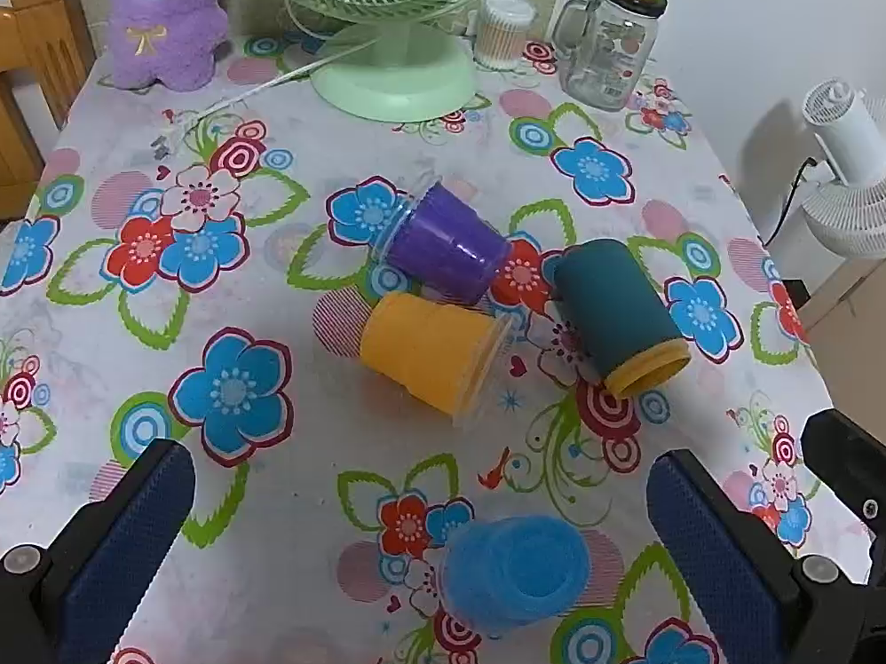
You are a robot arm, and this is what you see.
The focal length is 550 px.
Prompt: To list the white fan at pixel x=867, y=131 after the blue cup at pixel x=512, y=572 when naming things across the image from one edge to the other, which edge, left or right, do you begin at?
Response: Left

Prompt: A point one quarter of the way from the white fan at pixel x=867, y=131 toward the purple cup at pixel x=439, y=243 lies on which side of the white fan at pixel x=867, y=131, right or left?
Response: Left

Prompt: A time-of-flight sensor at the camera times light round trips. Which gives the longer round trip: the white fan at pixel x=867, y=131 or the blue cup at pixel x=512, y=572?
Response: The white fan

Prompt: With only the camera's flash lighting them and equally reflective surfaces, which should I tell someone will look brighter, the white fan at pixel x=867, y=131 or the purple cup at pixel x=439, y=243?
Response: The purple cup

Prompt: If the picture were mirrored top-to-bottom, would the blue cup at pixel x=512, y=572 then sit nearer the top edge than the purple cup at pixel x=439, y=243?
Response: Yes

